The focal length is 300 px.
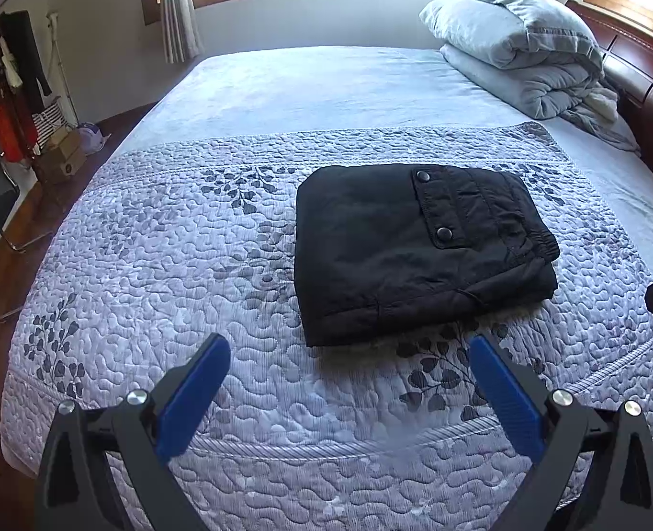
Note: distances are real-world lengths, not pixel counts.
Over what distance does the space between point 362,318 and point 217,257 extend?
0.24 metres

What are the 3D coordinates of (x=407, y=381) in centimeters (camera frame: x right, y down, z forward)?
(8.7, 12.9, 29.8)

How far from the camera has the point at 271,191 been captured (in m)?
0.51

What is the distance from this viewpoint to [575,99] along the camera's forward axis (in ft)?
2.27

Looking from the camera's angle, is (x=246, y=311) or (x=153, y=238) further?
(x=153, y=238)

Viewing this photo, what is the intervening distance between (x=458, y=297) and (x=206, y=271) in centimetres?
32.9

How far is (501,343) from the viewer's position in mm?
312

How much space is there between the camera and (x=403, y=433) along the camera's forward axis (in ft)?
0.87

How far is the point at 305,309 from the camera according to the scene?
29.9cm

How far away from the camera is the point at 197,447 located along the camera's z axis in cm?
25.5

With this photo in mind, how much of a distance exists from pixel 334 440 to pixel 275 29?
212.2cm

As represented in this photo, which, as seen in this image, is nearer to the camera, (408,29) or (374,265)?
(374,265)

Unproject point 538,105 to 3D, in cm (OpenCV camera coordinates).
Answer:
(70.2, -53.8, 68.8)

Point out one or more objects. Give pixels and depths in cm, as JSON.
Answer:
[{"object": "quilt", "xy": [157, 277], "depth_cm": 39.1}, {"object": "folded grey duvet", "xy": [521, 47], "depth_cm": 61.0}]

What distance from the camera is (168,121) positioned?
2.525ft

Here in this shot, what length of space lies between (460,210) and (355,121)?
0.48 meters

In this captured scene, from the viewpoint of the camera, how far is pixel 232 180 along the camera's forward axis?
53.4 cm

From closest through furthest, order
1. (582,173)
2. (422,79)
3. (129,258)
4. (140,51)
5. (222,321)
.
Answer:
(222,321) < (129,258) < (582,173) < (422,79) < (140,51)
